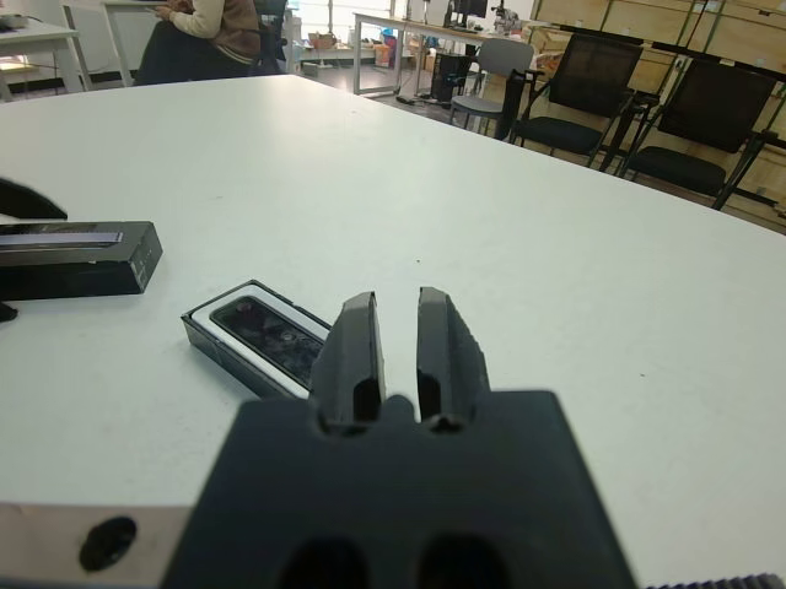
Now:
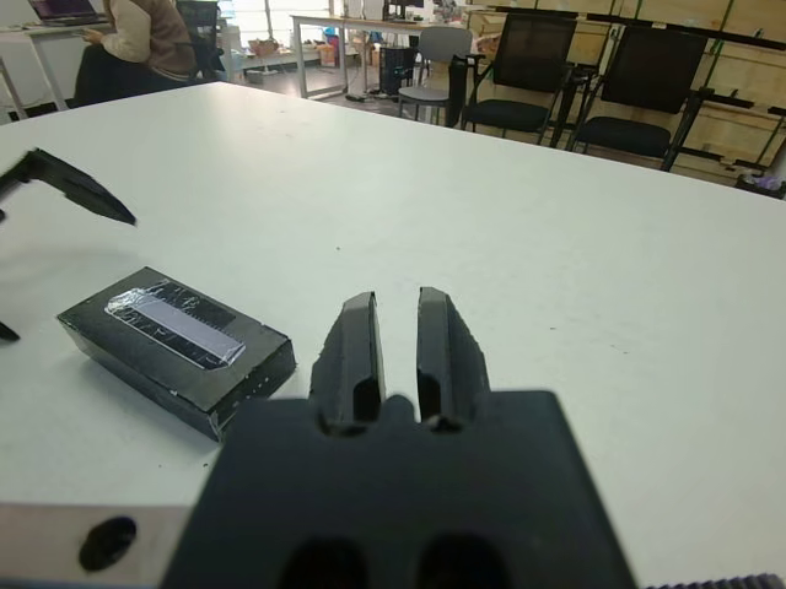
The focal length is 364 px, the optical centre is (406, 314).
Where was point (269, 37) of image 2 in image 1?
[329, 31]
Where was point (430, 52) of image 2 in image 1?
[489, 63]
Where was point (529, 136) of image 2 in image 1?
[579, 158]
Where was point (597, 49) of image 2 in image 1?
[659, 79]
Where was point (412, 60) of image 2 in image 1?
[466, 69]
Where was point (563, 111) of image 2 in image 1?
[617, 136]
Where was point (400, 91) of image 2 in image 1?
[454, 99]
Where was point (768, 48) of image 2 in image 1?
out of view
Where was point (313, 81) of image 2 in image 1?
[366, 79]
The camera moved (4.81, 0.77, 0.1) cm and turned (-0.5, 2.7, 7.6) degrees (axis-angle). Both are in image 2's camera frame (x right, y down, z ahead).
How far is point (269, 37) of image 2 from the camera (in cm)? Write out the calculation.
Match in image 1: (329, 31)
Lens distortion: small
Without the rotation = (329, 31) rotated by (0.5, -2.7, -7.6) degrees = (272, 36)
Parallax in x = 272 - 269 = 3 px, too small to triangulate
Depth by eye ≈ 361.7 cm
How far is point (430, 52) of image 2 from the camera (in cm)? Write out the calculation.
Match in image 1: (489, 63)
Lens distortion: small
Without the rotation = (489, 63) rotated by (0.5, -2.7, -7.6) degrees = (438, 53)
Parallax in x = 438 - 430 = 8 px, too small to triangulate
Depth by eye ≈ 248.0 cm
